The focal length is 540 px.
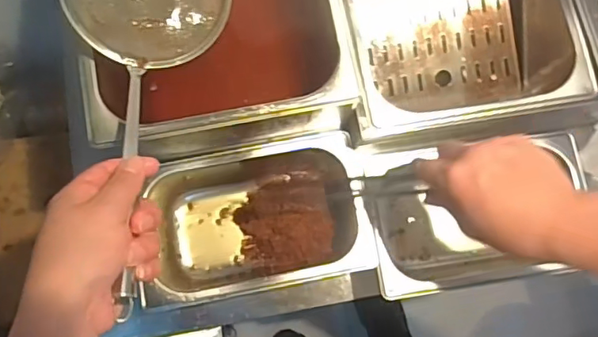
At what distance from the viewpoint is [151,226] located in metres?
0.409

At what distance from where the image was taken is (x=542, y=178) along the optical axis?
1.360 feet

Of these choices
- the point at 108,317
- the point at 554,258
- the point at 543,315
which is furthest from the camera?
the point at 543,315

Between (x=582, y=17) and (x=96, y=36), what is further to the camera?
(x=582, y=17)

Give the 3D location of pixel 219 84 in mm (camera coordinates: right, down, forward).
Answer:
(-103, -111, 694)

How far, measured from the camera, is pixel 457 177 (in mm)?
443

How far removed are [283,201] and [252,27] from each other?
230 mm

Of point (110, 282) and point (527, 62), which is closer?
point (110, 282)

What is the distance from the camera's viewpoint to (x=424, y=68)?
71.1 centimetres

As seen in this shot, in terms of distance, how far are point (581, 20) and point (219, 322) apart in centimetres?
57.6

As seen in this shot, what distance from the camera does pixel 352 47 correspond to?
53.2 centimetres

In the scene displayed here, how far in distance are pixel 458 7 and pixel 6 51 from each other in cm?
100.9

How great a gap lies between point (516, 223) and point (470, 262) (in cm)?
30.6

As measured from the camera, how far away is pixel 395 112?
1.963ft

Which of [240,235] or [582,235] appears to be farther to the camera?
[240,235]

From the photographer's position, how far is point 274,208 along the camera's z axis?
673 millimetres

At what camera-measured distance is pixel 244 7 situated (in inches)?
26.73

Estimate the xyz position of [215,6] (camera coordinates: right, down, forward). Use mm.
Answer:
(-85, -167, 540)

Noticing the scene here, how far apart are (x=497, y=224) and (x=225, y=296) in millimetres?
313

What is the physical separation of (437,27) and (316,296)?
1.269ft

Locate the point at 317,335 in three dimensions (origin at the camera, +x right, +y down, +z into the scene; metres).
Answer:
(0.048, 0.435, 1.452)

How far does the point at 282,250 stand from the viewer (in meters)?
0.686

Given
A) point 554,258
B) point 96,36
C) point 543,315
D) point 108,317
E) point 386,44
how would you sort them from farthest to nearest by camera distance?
point 543,315 > point 386,44 > point 96,36 > point 554,258 > point 108,317
